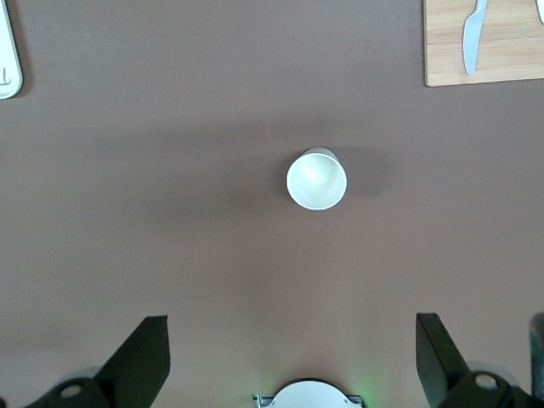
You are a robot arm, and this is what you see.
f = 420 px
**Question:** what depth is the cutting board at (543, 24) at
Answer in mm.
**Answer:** 546 millimetres

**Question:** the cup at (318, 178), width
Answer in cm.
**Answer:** 8.1 centimetres

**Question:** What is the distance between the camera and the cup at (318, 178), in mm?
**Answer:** 591 millimetres

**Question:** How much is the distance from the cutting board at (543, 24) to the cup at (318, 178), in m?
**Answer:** 0.362 metres

